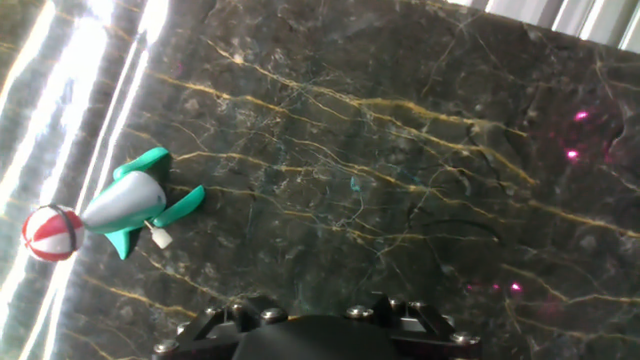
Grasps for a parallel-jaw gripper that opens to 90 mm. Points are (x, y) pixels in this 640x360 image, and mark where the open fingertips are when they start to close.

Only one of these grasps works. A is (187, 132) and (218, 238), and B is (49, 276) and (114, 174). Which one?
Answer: B

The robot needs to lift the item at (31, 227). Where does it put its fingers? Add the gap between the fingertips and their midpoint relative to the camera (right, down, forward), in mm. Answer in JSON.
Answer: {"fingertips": [[59, 191], [120, 237]], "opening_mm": 42, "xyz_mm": [-125, 21, 242]}

